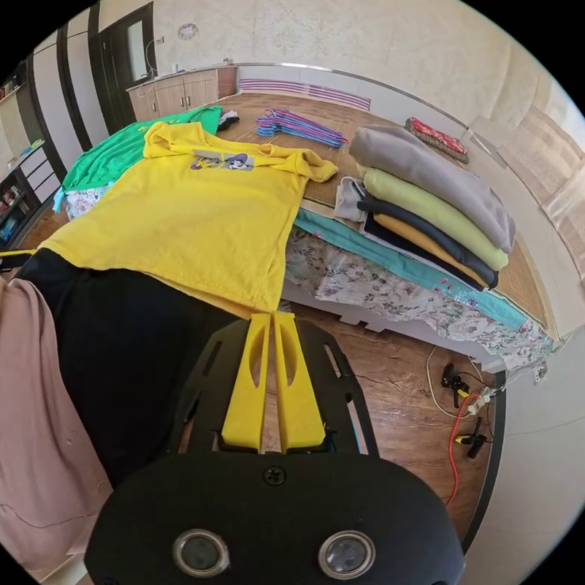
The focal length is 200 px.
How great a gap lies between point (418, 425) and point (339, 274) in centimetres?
74.3

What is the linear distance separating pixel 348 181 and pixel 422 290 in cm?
32.2

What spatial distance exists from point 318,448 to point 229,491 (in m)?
0.031

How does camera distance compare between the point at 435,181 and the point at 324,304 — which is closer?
the point at 435,181

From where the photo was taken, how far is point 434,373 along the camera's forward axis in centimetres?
78.6

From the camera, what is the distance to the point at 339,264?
51.7cm

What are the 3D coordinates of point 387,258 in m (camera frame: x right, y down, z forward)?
(0.218, -0.082, 0.444)

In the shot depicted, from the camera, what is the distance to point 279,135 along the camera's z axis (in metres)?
0.663

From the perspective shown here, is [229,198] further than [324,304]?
No

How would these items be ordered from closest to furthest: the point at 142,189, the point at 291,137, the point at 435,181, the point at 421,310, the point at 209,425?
1. the point at 209,425
2. the point at 435,181
3. the point at 142,189
4. the point at 421,310
5. the point at 291,137

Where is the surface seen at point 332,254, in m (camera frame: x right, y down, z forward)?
(0.099, -0.094, 0.497)

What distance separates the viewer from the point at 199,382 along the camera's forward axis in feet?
0.226

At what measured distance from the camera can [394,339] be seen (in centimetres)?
84.6

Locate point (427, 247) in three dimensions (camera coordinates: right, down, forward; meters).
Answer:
(0.266, -0.093, 0.354)

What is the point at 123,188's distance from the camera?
1.223 feet

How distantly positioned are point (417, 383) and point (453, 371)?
0.210 metres

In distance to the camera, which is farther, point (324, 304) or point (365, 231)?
point (324, 304)

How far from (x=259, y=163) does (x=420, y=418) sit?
108.5cm

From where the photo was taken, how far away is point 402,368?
0.781 meters

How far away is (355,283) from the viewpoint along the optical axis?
0.556 metres

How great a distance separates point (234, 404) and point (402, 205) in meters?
0.372

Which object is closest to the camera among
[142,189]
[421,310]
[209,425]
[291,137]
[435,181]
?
[209,425]

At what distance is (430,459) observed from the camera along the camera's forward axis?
1.926 feet
